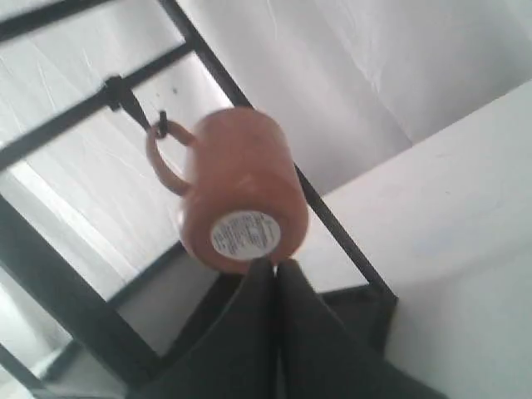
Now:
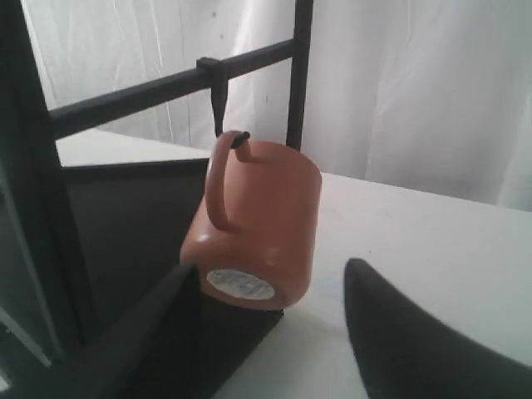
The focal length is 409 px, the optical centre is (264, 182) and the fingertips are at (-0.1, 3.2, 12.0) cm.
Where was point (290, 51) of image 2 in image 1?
[187, 48]
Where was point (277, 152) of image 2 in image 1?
[210, 119]
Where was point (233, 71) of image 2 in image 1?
[132, 80]
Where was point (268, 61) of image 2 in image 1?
[164, 62]
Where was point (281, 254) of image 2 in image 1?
[255, 178]
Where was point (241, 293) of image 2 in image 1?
[260, 248]
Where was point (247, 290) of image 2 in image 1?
[259, 240]
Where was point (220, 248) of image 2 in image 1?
[198, 207]
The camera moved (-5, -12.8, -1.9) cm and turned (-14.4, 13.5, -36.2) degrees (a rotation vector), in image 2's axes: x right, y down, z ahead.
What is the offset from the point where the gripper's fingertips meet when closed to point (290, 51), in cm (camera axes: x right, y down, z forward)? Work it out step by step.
Same point in image 1: (187, 48)
Lens distortion: small
Corrected for the turn = (187, 48) rotated by (14.4, -13.5, 36.2) degrees = (221, -141)
Disparity in y = -141 - 51 = -192 px
Pixels from centre = -141 - 182 = -323 px
Depth = (focal length * move down - pixels from centre * move ahead) / disparity = (409 * (-12.8) - (-323) * (-1.9)) / (-192) = (-5235.2 - 613.7) / (-192) = -5848.9 / (-192) = 30.5 cm
Right of the camera = (x - centre x) * depth / focal length = (290 - 264) * 30.5 / 409 = 1.9 cm
Down from the camera = (y - centre y) * depth / focal length = (51 - 182) * 30.5 / 409 = -9.8 cm
From the fingertips = (right, down, depth) - fingertips = (1.9, -9.8, 30.5) - (-0.1, 3.2, 12.0) = (2.0, -13.0, 18.5) cm
Between the fingers? no
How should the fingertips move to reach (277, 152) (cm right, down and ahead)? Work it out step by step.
Same point in image 1: (210, 119)
Lens distortion: small
Corrected for the turn = (210, 119) rotated by (14.4, -13.5, 36.2) degrees = (195, -48)
Disparity in y = -48 - 152 = -200 px
Pixels from centre = -48 - 182 = -230 px
Depth = (focal length * move down - pixels from centre * move ahead) / disparity = (409 * (-12.8) - (-230) * (-1.9)) / (-200) = (-5235.2 - 437) / (-200) = -5672.2 / (-200) = 28.4 cm
Right of the camera = (x - centre x) * depth / focal length = (277 - 264) * 28.4 / 409 = 0.9 cm
Down from the camera = (y - centre y) * depth / focal length = (152 - 182) * 28.4 / 409 = -2.1 cm
From the fingertips = (right, down, depth) - fingertips = (0.9, -2.1, 28.4) - (-0.1, 3.2, 12.0) = (1.0, -5.3, 16.4) cm
Between the fingers? no
